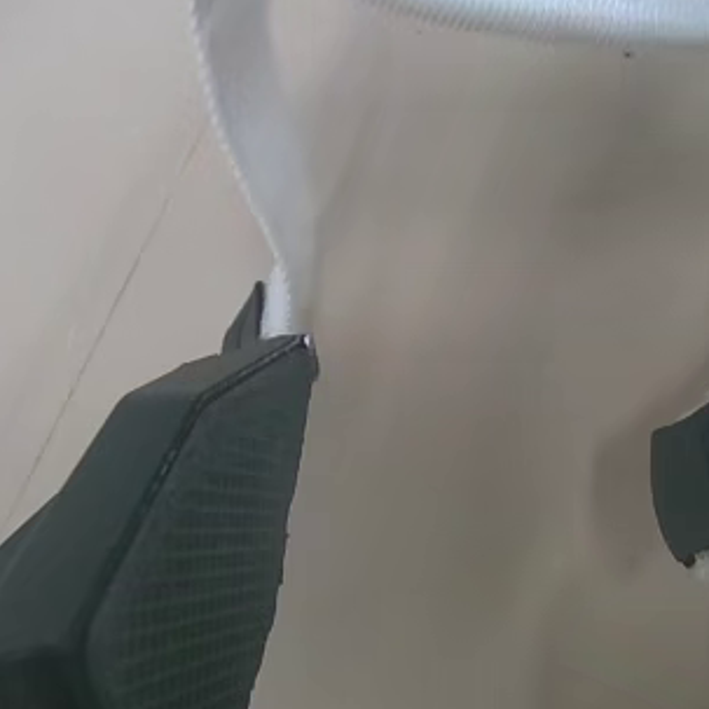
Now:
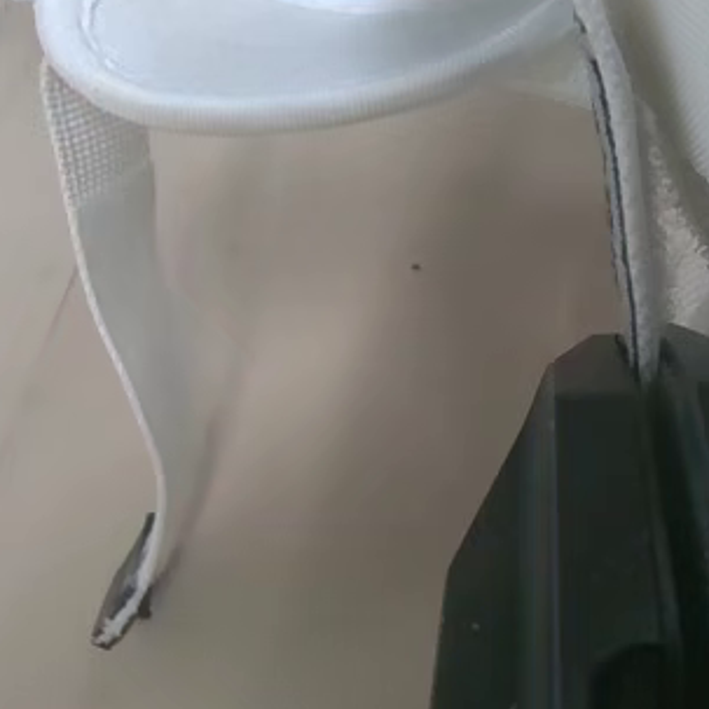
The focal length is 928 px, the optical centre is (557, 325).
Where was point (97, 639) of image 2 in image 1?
hidden
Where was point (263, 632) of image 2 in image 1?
[393, 407]
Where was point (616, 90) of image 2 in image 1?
moved
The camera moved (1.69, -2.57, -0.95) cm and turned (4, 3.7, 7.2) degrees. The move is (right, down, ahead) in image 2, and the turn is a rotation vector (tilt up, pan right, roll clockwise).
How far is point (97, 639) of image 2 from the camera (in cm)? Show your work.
Same point in image 1: hidden, so can't triangulate
Depth ≈ 17.6 cm
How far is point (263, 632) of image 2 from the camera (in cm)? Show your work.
Same point in image 1: (393, 407)
Lens distortion: small
Corrected for the turn = (393, 407) rotated by (-4, -3.7, -7.2) degrees = (345, 498)
Parallax in y = 498 - 632 = -134 px
Pixels from centre = 498 - 325 = 173 px
Depth = (focal length · move down - pixels from centre · move ahead) / parallax = (928 · (-2.57) - 173 · (-0.95)) / (-134) = (-2384.96 - (-164.35)) / (-134) = -2220.61 / (-134) = 16.6 cm
